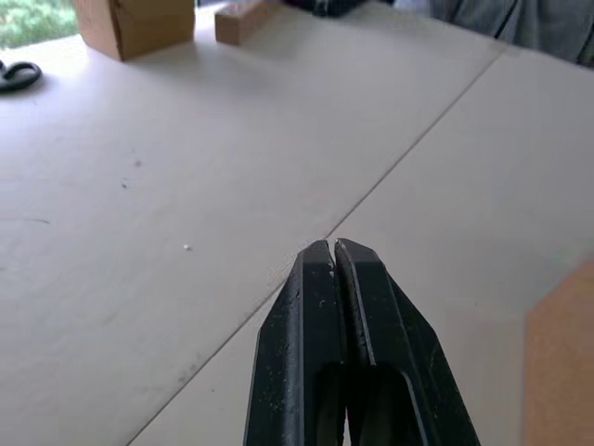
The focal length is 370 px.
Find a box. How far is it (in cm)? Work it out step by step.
Pixel: (122, 28)
Endpoints: (80, 30), (192, 30)
Size in the image = 192 - 80 = 112 px
Real size ~ 10.7 cm
Distance = focal length * real size / size in the image = 370 * 10.7 / 112 = 35.3 cm
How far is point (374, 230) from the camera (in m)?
0.236
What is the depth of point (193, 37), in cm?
40.7
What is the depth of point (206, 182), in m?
0.247
